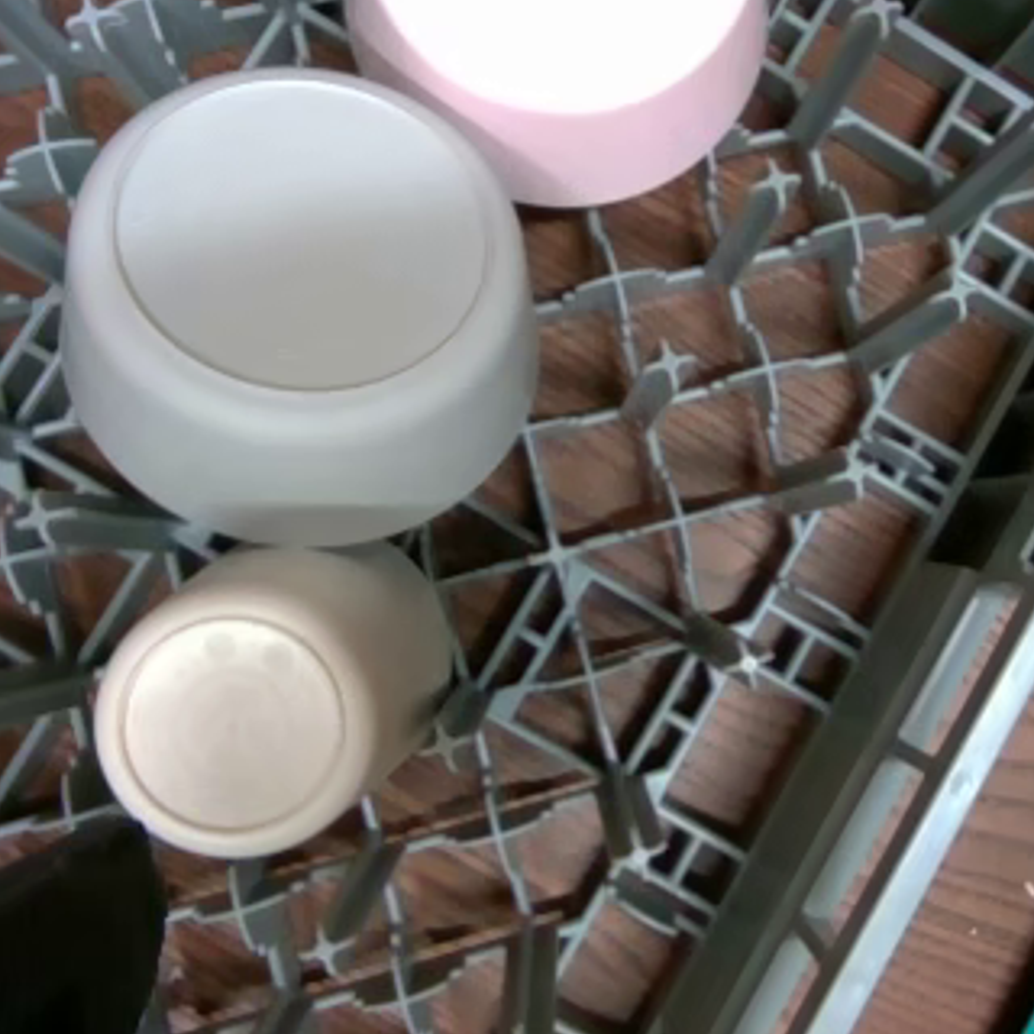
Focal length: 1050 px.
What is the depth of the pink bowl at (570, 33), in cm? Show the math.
Actual span ≈ 10.4 cm
Edges: (360, 64), (757, 64)
Apparent span = 757 - 360 = 397 px
Distance from the camera = focal length · actual span / apparent span = 1050 · 10.4 / 397 = 27.5 cm
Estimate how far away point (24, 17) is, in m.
0.290
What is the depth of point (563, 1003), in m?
0.331
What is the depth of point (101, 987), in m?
0.086
